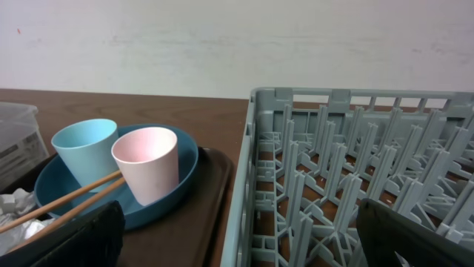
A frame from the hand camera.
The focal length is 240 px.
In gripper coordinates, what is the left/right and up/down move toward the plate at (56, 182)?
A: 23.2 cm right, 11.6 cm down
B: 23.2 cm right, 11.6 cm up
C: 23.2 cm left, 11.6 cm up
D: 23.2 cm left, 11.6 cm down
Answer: D
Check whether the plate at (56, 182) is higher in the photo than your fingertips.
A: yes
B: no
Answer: A
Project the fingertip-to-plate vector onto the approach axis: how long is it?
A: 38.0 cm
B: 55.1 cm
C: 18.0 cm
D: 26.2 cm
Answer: C
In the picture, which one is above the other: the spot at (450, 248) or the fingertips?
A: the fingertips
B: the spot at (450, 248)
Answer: A
